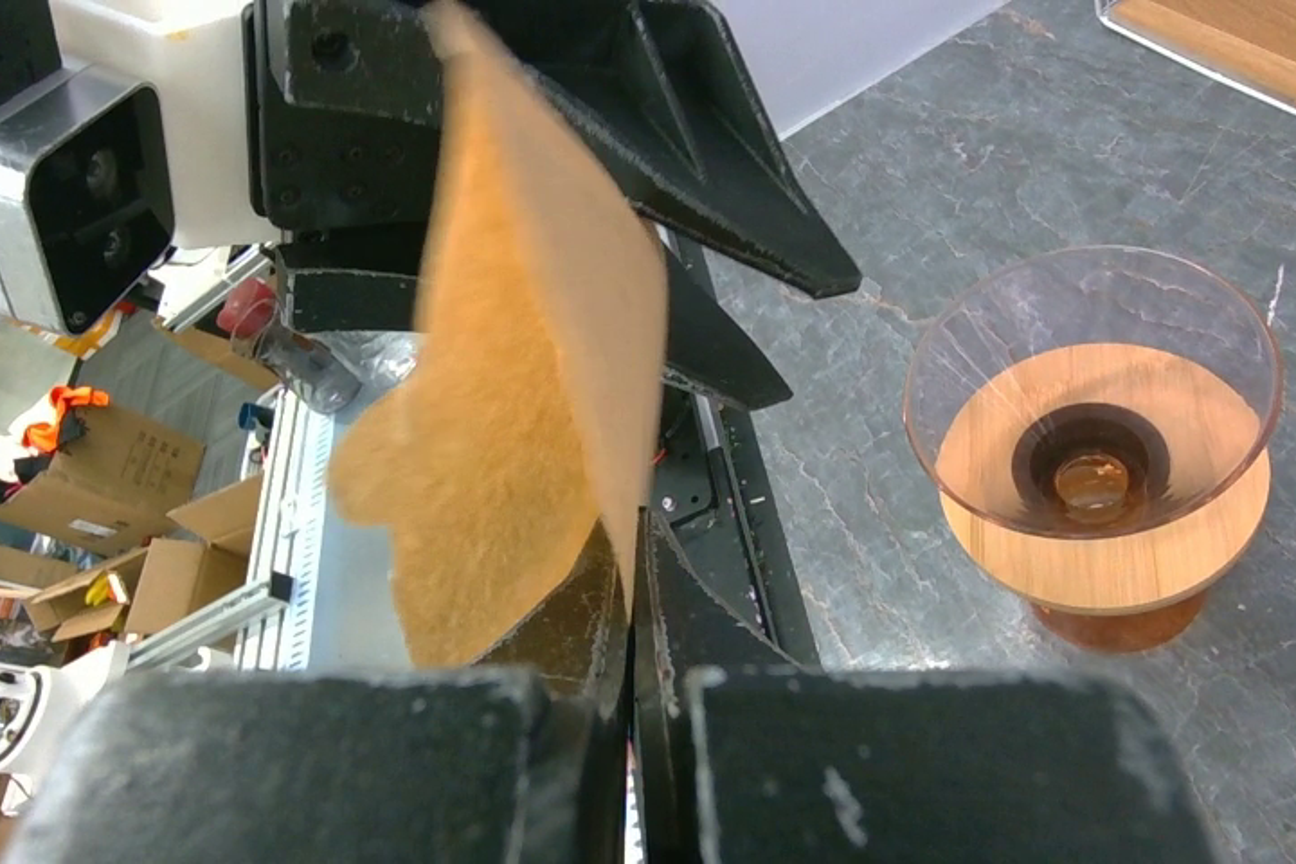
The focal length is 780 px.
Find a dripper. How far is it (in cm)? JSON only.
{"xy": [985, 445], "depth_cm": 34.6}
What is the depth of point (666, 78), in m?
0.17
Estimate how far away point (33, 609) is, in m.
2.60
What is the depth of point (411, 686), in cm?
3.4
